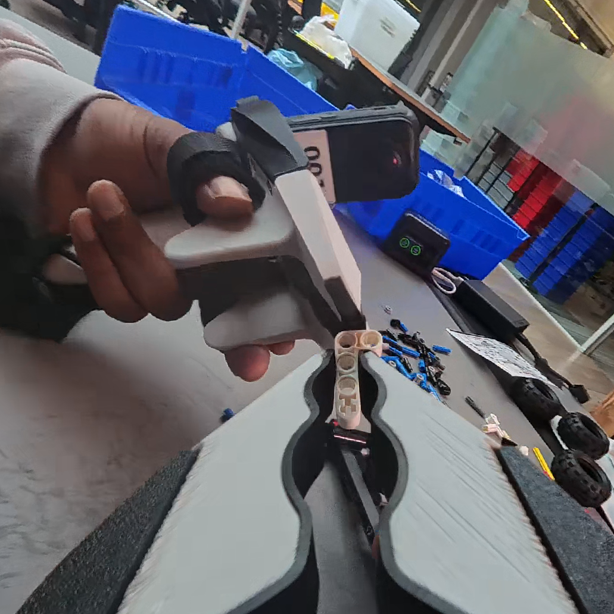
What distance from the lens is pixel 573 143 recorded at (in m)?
4.659

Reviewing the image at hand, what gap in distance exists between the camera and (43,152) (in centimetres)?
23.4

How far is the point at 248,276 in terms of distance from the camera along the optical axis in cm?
21.8

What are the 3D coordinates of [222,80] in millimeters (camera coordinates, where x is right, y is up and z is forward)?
(-94, 254, 652)

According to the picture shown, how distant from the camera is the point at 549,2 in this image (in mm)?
5375

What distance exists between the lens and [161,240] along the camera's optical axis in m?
0.225

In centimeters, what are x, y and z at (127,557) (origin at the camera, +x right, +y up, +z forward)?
(-2.7, -3.9, 7.0)

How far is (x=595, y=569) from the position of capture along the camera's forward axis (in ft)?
0.202

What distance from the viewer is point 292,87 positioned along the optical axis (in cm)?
68.9

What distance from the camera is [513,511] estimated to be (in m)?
0.073

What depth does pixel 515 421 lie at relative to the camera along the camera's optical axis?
0.451 m

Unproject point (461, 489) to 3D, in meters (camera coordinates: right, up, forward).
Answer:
(0.028, -0.033, 0.079)
